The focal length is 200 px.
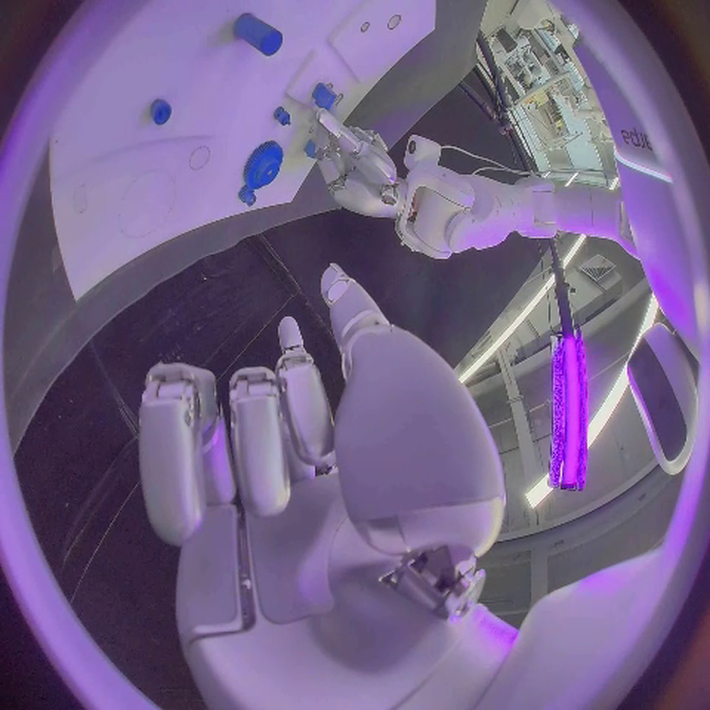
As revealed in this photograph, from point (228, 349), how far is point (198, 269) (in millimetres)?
286

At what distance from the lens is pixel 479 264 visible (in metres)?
1.044

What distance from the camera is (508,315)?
2.496 meters

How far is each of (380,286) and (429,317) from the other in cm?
35.8

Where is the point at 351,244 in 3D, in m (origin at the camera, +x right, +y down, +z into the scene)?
(0.016, -0.450, 0.967)

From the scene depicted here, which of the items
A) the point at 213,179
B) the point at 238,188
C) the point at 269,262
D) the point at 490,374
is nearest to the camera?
the point at 213,179

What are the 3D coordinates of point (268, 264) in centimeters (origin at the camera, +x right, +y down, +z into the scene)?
(-37.1, -33.6, 85.1)

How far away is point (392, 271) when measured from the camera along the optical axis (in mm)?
1054

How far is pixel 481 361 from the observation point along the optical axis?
2261 millimetres

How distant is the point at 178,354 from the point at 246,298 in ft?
1.101

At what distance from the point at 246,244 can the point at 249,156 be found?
691 mm

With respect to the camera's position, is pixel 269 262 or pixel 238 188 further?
pixel 269 262

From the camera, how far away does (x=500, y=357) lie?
247.9 centimetres

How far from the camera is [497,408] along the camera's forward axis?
243.4 centimetres

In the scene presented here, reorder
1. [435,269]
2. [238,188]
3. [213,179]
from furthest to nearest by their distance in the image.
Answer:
[435,269], [238,188], [213,179]

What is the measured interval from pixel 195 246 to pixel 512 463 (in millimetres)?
3291

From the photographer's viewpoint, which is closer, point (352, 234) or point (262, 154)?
point (262, 154)

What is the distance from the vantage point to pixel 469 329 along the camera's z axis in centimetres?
121.2

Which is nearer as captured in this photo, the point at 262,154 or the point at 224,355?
the point at 262,154

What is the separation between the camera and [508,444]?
2169 millimetres

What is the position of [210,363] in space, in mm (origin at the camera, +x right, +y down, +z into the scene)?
(-534, 28, 668)

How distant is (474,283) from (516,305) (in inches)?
89.84

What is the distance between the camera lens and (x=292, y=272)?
96.0cm
